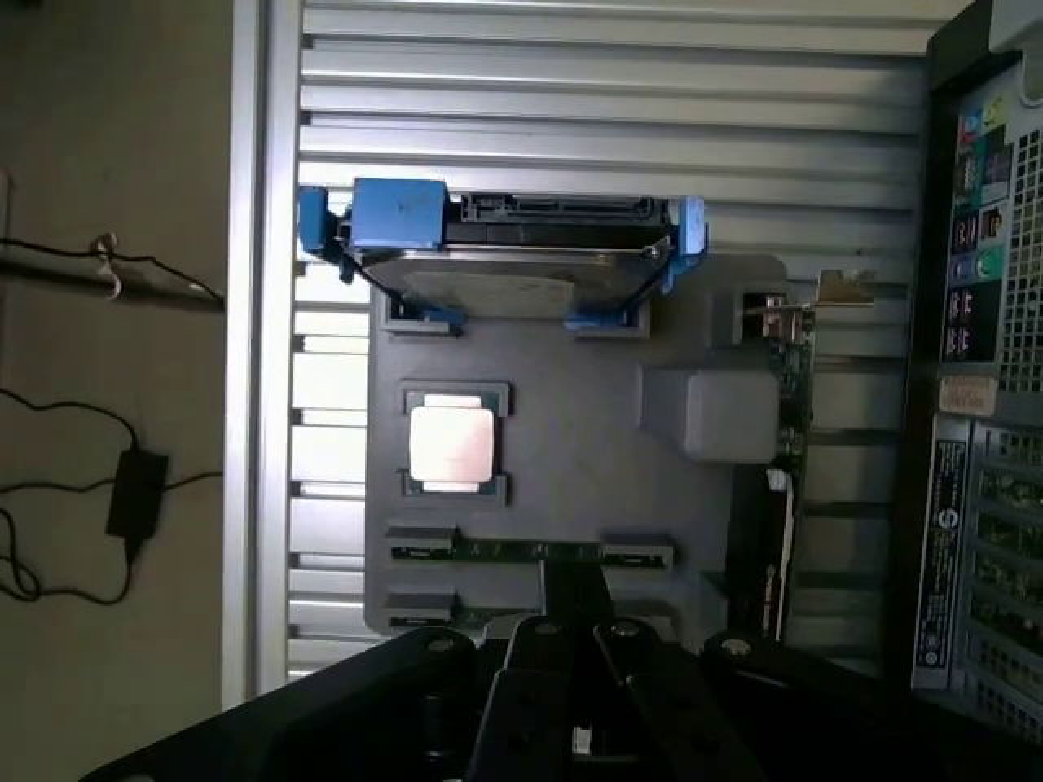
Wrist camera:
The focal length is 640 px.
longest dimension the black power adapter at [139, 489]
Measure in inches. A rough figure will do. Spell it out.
eight inches
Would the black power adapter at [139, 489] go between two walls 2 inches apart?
nope
